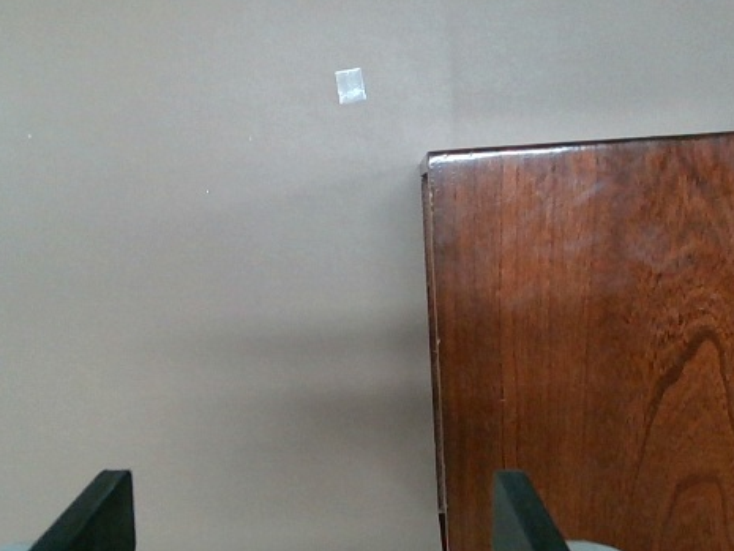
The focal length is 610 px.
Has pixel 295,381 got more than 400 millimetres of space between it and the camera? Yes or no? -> yes
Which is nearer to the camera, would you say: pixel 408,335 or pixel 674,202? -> pixel 674,202
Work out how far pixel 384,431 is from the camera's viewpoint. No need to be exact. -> 597 millimetres
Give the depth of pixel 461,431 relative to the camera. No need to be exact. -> 377 millimetres
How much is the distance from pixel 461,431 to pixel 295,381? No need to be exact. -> 252 millimetres
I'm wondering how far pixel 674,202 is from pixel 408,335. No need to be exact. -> 286 millimetres
